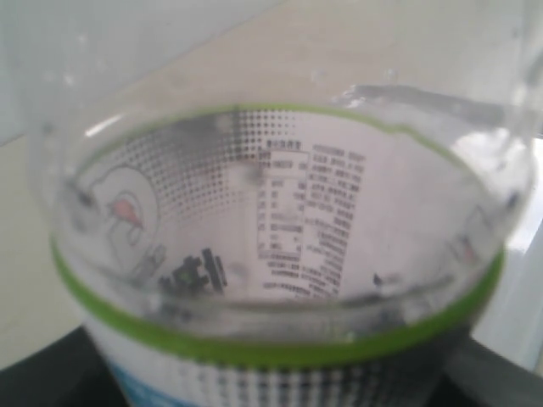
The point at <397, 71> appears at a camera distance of 17 inches.
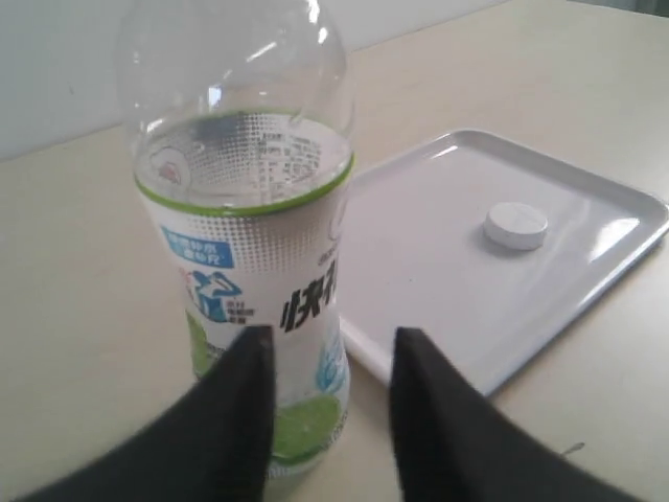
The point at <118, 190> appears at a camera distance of 17 inches.
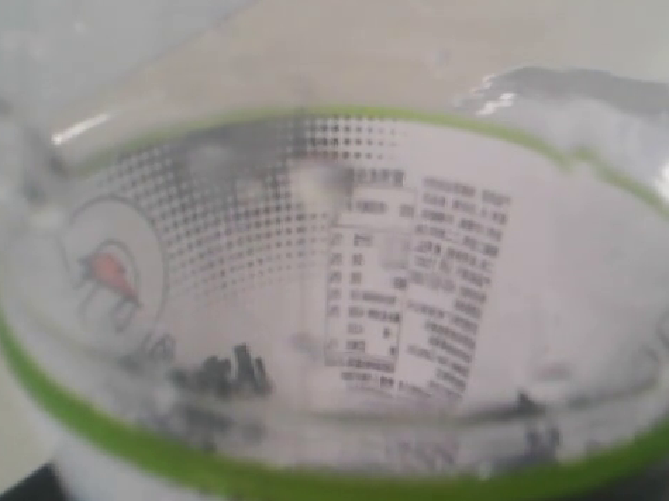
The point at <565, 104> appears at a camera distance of 15 inches.
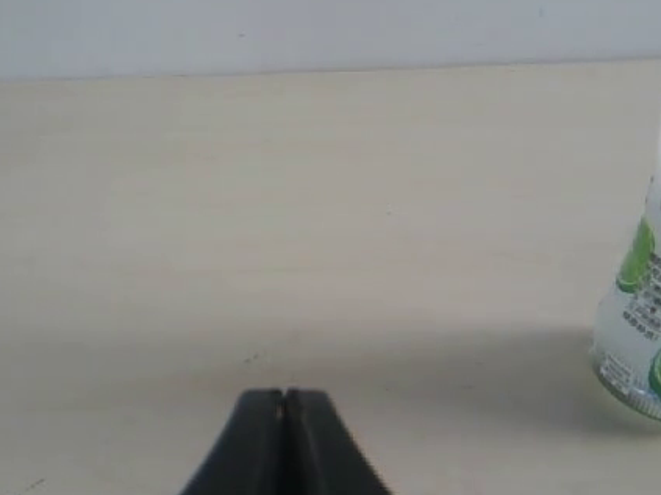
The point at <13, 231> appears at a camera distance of 19 inches.
